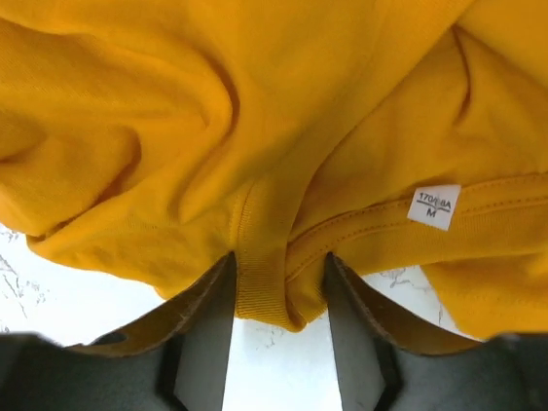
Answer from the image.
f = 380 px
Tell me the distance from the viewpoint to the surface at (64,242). 12.2 cm
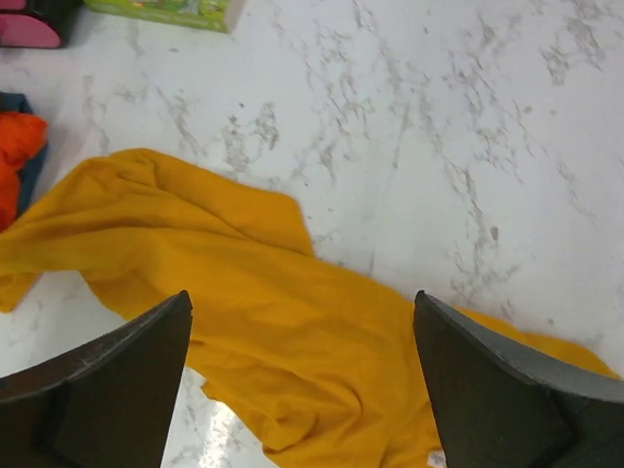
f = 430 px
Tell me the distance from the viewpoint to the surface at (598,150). 44.0 cm
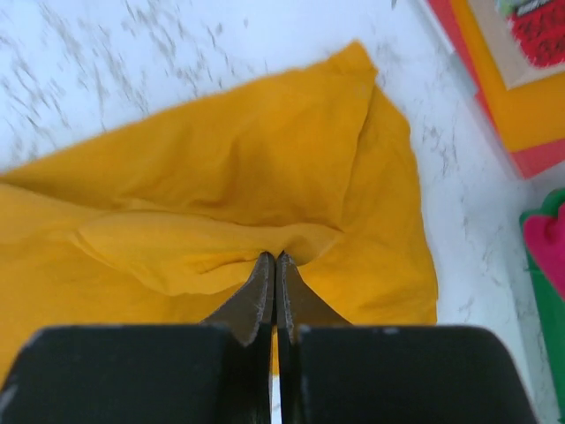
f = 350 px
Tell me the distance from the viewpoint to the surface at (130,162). 29.8 cm
